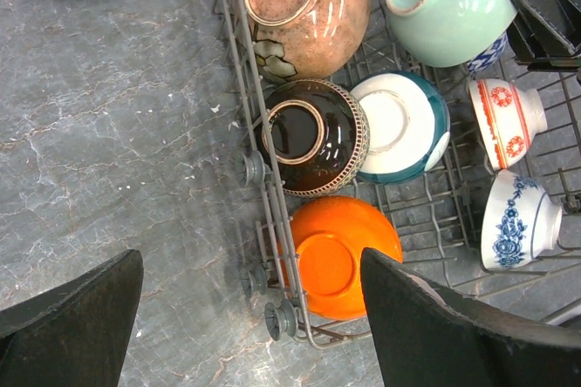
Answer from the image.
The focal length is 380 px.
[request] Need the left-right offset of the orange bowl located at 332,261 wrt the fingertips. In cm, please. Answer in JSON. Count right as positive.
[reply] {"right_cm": 6.6}
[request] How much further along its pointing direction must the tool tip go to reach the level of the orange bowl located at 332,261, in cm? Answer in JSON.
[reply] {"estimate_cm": 8.1}
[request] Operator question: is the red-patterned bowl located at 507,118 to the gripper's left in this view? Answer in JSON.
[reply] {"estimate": false}
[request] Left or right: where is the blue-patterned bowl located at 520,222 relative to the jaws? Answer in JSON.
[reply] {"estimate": "right"}
